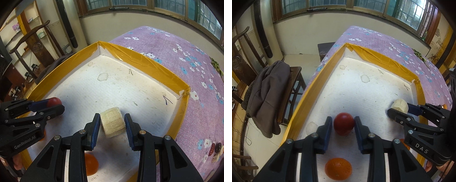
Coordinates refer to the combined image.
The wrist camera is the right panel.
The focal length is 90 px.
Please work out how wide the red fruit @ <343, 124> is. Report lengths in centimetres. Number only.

2.8

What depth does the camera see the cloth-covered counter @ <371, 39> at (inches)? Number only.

12.5

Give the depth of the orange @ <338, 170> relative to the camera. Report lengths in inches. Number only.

2.8

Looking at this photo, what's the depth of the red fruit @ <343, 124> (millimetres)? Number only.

103

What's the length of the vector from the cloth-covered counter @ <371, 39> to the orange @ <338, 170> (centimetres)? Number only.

45.1

